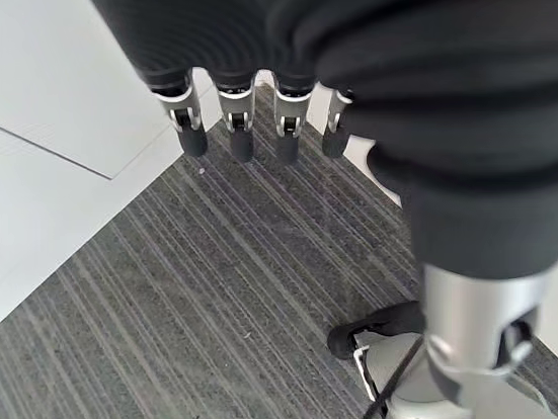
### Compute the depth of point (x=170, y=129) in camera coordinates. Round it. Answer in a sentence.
The camera sees point (x=170, y=129) at a depth of 63 centimetres.

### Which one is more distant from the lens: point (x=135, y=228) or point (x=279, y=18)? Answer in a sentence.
Between point (x=135, y=228) and point (x=279, y=18), the more distant from the lens is point (x=135, y=228).

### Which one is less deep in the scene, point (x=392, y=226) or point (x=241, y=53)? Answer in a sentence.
Between point (x=392, y=226) and point (x=241, y=53), the one that comes first in depth is point (x=241, y=53).

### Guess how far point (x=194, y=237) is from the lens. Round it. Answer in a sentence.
The estimated depth of point (x=194, y=237) from the camera is 65 centimetres.

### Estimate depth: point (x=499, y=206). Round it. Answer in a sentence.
The depth of point (x=499, y=206) is 5 centimetres.

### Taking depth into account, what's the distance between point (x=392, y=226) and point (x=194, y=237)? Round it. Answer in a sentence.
The real-world distance between point (x=392, y=226) and point (x=194, y=237) is approximately 39 centimetres.

